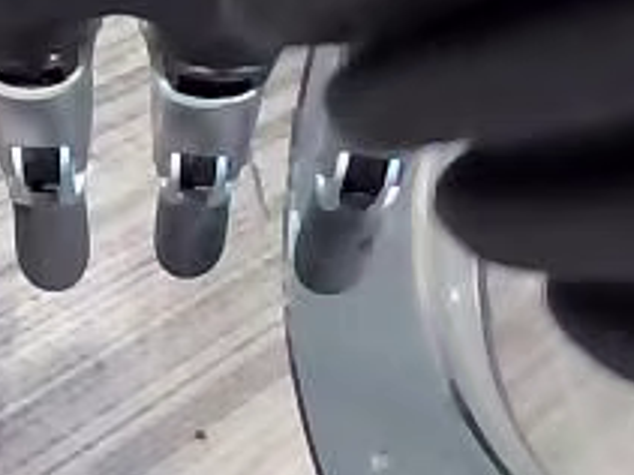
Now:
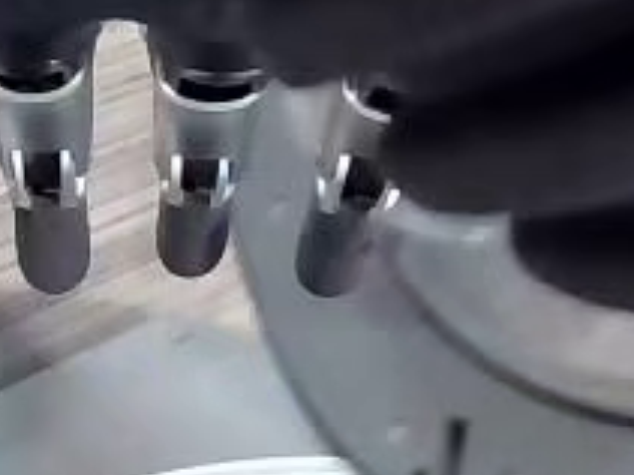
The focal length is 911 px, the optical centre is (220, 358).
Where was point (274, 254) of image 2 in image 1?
out of view
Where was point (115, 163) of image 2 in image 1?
[148, 357]
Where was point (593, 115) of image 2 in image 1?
on the gripper
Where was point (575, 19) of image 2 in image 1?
on the gripper
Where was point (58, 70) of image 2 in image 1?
on the gripper
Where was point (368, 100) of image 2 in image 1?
on the gripper
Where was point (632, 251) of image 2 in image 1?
on the gripper
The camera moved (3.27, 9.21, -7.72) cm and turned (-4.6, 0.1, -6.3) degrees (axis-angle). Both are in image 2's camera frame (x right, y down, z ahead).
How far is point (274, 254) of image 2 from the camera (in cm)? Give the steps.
Same point in image 1: out of view, so can't triangulate
Depth ≈ 51.1 cm
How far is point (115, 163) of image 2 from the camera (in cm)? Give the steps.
Same point in image 1: (148, 357)
Lens distortion: small
Corrected for the turn = (148, 357) rotated by (4.6, -0.1, 6.3) degrees = (151, 276)
Shift in y = 276 − 163 = 113 px
Pixels from centre = 276 − 358 = -82 px
Depth = (focal length × move down − pixels from centre × move ahead) / shift = (911 × 9.21 − (-82) × (-7.72)) / 113 = (8390.31 − 633.04) / 113 = 7757.27 / 113 = 68.6 cm
